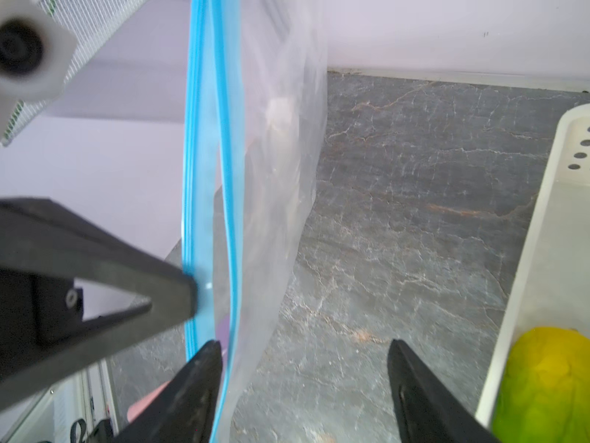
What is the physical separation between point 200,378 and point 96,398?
55.6cm

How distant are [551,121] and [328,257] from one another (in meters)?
0.302

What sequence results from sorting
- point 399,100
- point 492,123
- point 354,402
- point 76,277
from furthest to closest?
point 399,100 → point 492,123 → point 354,402 → point 76,277

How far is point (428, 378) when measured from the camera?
0.249ft

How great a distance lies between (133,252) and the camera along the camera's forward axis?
0.095m

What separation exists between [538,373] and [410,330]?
100mm

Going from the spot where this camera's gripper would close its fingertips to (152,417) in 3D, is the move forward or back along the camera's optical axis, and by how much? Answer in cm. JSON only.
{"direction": "back", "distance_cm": 2.8}

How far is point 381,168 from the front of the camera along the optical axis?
0.362m

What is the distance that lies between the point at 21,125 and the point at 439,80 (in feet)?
1.805

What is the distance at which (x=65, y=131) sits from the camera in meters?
0.408

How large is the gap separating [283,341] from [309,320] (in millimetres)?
44

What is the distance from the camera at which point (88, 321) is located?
9.5 cm

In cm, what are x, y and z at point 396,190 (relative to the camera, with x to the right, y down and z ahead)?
(13.9, -4.0, 33.5)

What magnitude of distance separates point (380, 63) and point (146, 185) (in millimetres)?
512

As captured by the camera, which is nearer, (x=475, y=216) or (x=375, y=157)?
(x=475, y=216)

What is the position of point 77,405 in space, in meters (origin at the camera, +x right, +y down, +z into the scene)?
(-0.402, 0.317, 0.478)

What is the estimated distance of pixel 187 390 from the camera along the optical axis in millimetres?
78

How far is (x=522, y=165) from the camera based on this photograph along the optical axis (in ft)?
0.888

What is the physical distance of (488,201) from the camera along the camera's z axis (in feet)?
0.895

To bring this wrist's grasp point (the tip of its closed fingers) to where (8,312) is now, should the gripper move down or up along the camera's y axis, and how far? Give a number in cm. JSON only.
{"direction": "up", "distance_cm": 2.1}

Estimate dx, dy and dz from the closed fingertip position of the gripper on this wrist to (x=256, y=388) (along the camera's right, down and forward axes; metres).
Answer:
(-0.051, 0.147, 0.221)

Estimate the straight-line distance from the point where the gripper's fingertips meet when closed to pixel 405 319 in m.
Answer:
0.211

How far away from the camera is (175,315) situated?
0.312 feet

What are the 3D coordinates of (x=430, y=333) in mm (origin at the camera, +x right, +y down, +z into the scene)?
(137, 105, 249)

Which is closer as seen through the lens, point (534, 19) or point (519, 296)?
point (519, 296)

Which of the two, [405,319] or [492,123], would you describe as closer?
[405,319]

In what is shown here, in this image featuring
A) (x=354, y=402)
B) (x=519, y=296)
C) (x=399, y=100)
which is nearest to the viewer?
(x=519, y=296)
